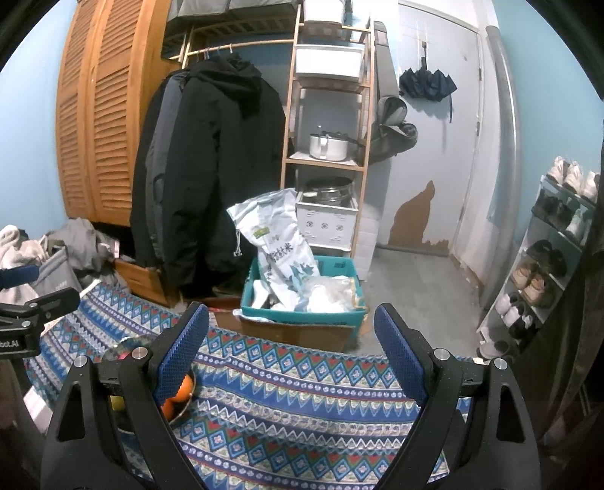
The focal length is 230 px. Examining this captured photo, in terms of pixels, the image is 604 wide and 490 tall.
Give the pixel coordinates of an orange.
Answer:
(182, 392)

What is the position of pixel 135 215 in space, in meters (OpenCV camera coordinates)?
(-0.554, -0.102, 0.687)

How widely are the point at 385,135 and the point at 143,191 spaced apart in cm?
85.7

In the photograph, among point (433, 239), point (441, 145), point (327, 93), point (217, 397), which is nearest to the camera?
point (217, 397)

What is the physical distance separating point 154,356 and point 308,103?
1104mm

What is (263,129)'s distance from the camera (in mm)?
789

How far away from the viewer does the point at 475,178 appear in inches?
50.17

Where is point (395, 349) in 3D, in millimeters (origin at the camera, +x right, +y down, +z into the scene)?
(42, 43, 82)

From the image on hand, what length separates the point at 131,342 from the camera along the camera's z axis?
0.41 metres

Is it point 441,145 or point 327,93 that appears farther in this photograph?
point 441,145

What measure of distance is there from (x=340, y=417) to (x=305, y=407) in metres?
0.07

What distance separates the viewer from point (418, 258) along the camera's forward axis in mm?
1587

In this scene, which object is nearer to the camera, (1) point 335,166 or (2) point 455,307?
(1) point 335,166

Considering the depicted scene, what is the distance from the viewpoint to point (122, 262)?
92.8 centimetres

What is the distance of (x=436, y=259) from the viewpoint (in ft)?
5.19

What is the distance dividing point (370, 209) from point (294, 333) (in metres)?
0.75

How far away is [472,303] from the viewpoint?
112.0cm

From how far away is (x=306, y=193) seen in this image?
0.90m
